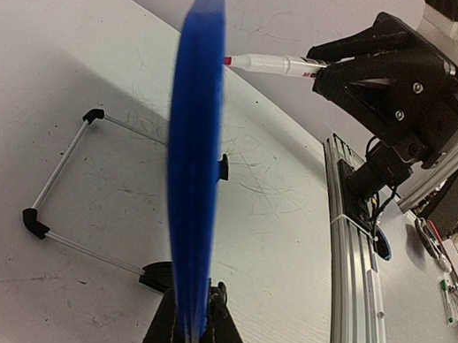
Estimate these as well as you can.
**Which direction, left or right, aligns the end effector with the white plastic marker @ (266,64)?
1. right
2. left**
1

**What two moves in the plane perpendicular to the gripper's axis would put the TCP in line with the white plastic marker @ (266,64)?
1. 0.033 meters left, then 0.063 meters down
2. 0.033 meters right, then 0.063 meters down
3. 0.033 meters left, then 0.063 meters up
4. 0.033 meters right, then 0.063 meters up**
4

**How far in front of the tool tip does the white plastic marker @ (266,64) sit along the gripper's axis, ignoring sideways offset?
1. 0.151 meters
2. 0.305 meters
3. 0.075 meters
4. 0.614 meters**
3

